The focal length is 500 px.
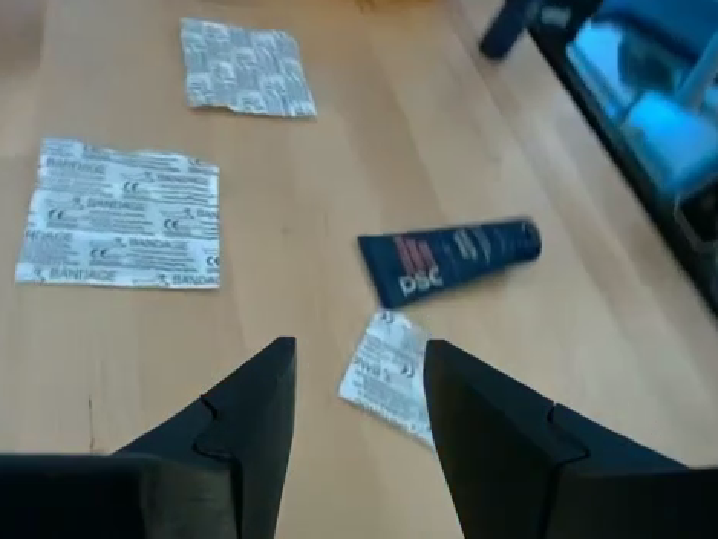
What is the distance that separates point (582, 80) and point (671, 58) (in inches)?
48.19

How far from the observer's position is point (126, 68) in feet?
0.958

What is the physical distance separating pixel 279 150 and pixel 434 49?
7.95 inches

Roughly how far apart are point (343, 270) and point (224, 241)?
0.216ft

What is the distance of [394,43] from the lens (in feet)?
1.345

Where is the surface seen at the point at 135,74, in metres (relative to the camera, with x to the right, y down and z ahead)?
(-0.137, -0.120, 0.292)

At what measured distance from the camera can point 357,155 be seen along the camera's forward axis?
0.323 meters

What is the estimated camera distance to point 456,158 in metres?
0.358

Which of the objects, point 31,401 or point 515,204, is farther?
point 515,204

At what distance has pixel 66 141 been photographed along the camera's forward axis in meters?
0.248

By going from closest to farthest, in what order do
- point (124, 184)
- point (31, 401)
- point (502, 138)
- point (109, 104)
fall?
point (31, 401), point (124, 184), point (109, 104), point (502, 138)

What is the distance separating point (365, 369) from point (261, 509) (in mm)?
173

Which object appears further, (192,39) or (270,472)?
(192,39)

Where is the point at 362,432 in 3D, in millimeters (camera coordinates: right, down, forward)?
(1, 75, 227)

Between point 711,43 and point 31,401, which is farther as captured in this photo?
point 711,43

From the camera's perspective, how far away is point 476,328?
0.928 ft

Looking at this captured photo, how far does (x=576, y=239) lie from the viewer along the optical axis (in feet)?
1.171

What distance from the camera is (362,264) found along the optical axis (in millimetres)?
277

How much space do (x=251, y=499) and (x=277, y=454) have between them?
1.6cm

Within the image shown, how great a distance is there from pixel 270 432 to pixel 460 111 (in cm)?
36.1

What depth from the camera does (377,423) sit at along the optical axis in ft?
0.760

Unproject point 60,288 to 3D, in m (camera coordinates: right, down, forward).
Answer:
(-0.134, 0.009, 0.209)

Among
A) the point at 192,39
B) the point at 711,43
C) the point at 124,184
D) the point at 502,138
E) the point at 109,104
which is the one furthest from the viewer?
the point at 711,43
